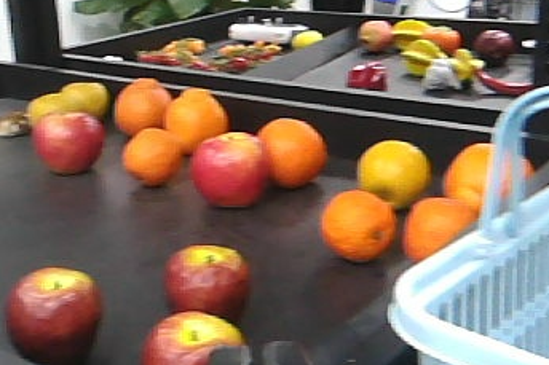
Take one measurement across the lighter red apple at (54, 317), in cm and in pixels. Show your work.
Physical span ≈ 7.4 cm
Edge pixels: (6, 301), (97, 331)
Apparent span = √((97 - 6)² + (331 - 301)²) = 96 px
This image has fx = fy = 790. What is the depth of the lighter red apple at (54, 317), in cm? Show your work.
Depth = focal length × physical span / apparent span = 790 × 7.4 / 96 = 60.9 cm
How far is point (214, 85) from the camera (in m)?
1.399
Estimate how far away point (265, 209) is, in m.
0.974
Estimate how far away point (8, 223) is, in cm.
96.1
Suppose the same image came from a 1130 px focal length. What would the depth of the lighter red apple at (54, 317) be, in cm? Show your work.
Depth = focal length × physical span / apparent span = 1130 × 7.4 / 96 = 87.1 cm
